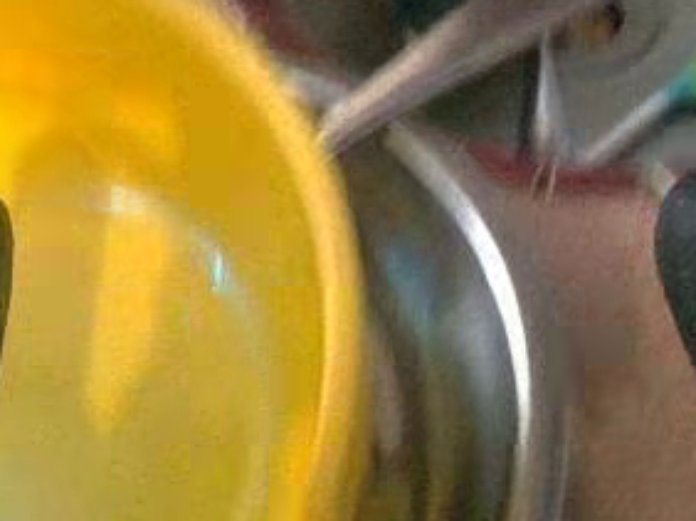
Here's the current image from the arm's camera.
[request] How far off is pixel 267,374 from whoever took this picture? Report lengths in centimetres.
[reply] Looks like 14.3 centimetres.
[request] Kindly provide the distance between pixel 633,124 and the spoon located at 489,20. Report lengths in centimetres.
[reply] About 26.6 centimetres, straight-line.
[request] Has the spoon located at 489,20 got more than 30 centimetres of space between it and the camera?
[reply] No
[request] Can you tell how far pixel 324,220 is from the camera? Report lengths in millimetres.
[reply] About 108 millimetres.
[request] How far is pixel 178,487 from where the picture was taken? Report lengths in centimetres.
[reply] Approximately 14.5 centimetres.
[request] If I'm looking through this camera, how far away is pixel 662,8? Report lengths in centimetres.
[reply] Its depth is about 45.5 centimetres.
